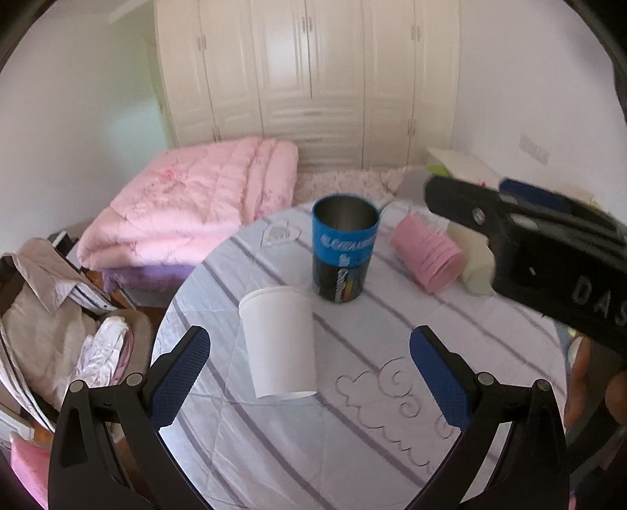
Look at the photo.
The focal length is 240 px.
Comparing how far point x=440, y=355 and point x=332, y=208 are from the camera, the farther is point x=332, y=208.
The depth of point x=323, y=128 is 1659 mm.
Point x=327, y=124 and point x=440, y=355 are 1888 mm apart.
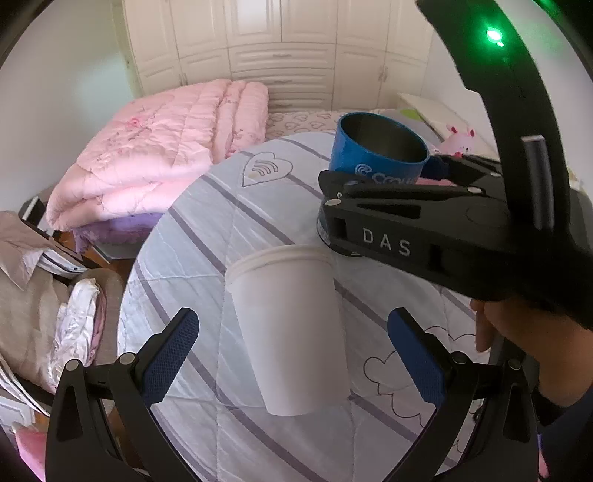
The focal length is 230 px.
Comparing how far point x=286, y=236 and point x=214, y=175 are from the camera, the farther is point x=214, y=175.
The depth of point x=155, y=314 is 165 mm.
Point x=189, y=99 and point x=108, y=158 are 502 mm apart.
